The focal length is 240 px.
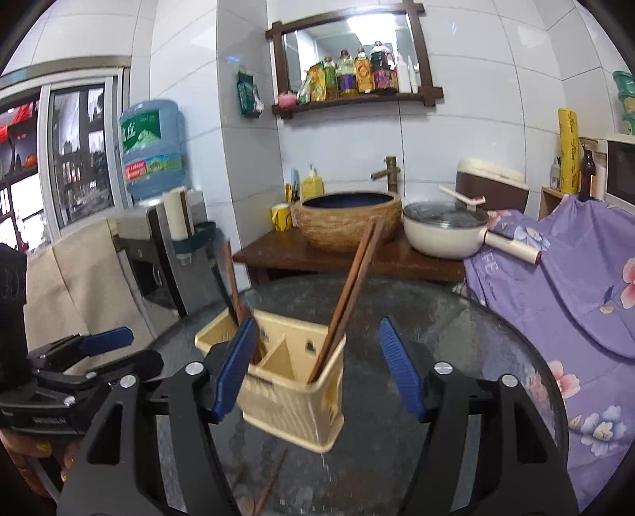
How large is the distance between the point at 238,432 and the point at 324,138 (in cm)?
112.7

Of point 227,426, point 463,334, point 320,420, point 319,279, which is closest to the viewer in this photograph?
point 320,420

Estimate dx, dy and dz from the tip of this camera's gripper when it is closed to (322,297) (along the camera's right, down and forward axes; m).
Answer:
(0.010, 0.060, 0.442)

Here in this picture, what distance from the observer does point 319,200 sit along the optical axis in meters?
0.990

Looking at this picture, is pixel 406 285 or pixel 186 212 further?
pixel 186 212

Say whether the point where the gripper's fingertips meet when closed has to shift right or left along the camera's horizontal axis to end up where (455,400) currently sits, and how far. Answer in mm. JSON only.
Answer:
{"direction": "right", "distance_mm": 42}

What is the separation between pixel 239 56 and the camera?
0.747m

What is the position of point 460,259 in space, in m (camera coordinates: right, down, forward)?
(0.426, 0.010, 0.637)

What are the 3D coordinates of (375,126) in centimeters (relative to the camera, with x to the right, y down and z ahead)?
(25.3, -56.7, 94.4)

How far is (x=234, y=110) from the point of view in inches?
31.79

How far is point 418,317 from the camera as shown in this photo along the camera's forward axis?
1.487 ft

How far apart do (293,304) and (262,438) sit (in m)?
0.329

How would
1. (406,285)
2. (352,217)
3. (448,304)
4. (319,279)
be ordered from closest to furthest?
(448,304) < (406,285) < (319,279) < (352,217)

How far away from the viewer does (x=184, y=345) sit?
432 mm

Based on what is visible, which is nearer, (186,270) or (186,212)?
(186,212)

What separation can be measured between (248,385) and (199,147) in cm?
93.1

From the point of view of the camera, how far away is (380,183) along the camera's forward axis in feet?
3.414

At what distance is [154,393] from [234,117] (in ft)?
3.268

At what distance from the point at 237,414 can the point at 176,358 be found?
19.8 cm

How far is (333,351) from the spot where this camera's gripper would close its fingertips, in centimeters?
9.5

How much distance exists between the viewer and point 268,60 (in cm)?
93.2

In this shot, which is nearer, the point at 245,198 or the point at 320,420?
the point at 320,420

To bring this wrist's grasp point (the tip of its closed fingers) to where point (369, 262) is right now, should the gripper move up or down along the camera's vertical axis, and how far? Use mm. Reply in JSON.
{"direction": "up", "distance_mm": 32}

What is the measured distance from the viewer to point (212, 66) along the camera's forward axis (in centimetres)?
66.2

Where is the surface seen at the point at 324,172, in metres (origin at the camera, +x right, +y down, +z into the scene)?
(0.031, -0.396, 1.116)

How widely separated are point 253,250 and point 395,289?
0.568m

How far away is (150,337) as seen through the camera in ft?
3.247
